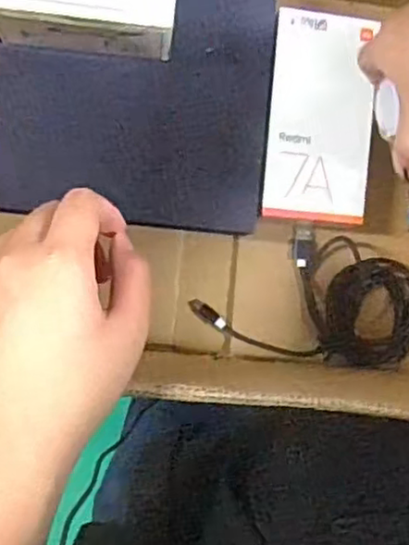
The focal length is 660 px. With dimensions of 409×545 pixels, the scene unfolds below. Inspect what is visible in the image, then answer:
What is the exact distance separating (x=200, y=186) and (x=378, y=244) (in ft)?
0.55

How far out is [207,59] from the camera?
1.703 ft

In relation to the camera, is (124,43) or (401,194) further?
(401,194)

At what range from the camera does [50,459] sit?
0.27 m

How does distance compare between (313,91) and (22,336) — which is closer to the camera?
(22,336)

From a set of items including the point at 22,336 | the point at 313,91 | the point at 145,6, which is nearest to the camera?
the point at 22,336

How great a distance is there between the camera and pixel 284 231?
0.56 metres

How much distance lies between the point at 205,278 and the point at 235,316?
1.62 inches

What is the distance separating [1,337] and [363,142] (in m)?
0.34

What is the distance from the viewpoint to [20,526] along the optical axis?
10.47 inches

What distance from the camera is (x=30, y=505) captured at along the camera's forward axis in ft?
0.88

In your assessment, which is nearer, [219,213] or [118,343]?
[118,343]

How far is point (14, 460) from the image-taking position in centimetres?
26.9

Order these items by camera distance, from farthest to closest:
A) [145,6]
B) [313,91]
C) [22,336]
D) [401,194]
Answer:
1. [401,194]
2. [313,91]
3. [145,6]
4. [22,336]

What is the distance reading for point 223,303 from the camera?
21.86 inches

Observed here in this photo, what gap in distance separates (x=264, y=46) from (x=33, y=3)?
0.17 m

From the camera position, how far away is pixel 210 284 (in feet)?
1.82

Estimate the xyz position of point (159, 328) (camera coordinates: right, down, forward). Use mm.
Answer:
(-37, 46, 546)

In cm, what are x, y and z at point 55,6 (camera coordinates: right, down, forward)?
(-9.6, -17.1, 44.1)

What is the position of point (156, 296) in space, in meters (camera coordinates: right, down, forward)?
(-0.039, 0.020, 0.551)

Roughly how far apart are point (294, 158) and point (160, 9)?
146 mm

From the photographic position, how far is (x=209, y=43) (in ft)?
1.70

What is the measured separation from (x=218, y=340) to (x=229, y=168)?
14.1cm
